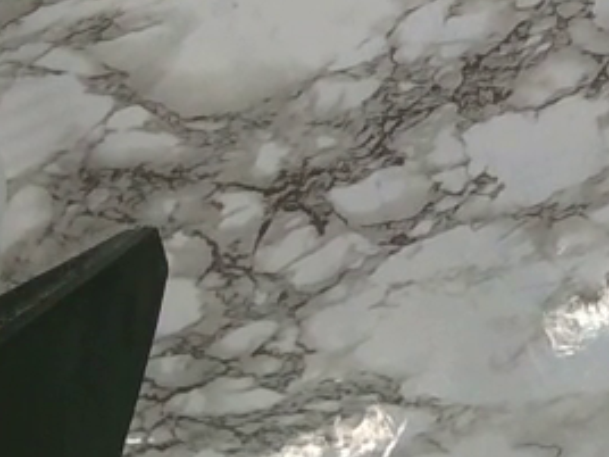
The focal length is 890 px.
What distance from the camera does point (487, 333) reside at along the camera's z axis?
33.8 cm

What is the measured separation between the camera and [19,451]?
4.40 inches

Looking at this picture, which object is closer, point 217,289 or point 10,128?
point 217,289

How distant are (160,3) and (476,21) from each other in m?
0.14

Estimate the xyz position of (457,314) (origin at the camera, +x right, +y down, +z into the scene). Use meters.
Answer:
(0.059, 0.033, 0.341)

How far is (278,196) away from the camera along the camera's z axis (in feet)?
1.19

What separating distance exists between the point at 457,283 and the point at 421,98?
8.0 cm

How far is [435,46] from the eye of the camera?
375mm

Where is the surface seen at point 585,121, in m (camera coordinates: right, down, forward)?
(0.117, -0.044, 0.358)

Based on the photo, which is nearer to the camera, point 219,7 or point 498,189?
point 498,189

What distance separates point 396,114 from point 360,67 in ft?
0.09

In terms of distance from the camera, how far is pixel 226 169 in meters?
0.37

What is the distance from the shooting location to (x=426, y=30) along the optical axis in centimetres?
37.8

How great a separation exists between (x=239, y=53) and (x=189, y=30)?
0.98 inches

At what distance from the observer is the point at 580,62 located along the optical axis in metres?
0.37

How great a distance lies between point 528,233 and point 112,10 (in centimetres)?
20.3

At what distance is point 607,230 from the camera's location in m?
0.34

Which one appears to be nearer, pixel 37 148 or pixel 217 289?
pixel 217 289

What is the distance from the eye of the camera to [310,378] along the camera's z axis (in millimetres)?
341

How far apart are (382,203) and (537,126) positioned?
7.2 centimetres

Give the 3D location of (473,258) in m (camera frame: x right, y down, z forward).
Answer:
(0.067, 0.012, 0.347)
